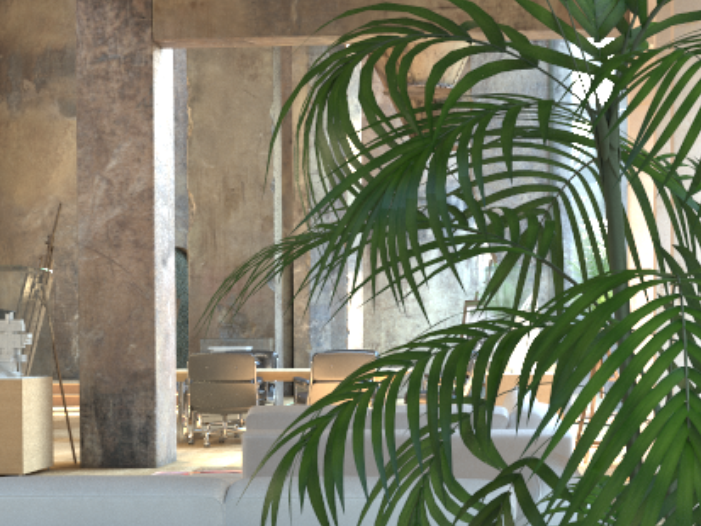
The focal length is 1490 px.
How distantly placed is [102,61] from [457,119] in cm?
1021

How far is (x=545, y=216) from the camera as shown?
2.45 m

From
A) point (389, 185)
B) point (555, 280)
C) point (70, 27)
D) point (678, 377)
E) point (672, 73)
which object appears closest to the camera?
point (678, 377)

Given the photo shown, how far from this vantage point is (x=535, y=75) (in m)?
17.9

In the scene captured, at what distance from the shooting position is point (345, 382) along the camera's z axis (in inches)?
70.5

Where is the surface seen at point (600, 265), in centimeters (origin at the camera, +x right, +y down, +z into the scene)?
(40, 1, 242)

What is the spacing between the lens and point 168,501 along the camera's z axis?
115 inches

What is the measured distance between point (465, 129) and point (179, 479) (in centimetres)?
140

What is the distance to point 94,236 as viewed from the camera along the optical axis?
1171 centimetres

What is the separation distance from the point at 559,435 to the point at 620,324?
6.1 inches

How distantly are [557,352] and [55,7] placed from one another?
2517cm

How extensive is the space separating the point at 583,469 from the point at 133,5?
4.98 metres

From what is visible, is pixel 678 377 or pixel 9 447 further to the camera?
pixel 9 447

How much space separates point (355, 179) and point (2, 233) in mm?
24832

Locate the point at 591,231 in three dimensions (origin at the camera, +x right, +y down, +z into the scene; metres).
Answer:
(0.39, -0.05, 2.40)

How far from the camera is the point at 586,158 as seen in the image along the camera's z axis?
146 ft

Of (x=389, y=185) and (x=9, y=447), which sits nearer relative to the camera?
(x=389, y=185)

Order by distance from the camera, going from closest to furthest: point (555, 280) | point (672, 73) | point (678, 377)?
point (678, 377)
point (672, 73)
point (555, 280)

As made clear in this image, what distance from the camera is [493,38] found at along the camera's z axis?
2.02 meters

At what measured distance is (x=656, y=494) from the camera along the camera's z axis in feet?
4.45

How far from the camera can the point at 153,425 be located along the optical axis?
1160 centimetres

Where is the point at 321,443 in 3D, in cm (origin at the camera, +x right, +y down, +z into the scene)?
(-12, 74, 608)

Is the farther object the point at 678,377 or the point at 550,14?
the point at 550,14
